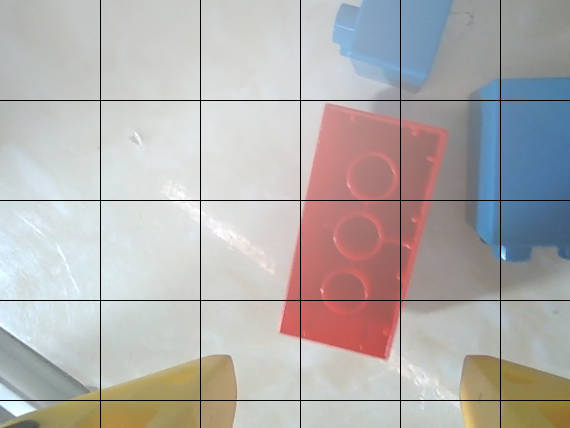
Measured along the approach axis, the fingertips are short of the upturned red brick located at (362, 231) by 2.9 centimetres.
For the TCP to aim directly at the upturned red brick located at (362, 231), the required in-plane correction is 0.4 centimetres to the right and 2.0 centimetres up.
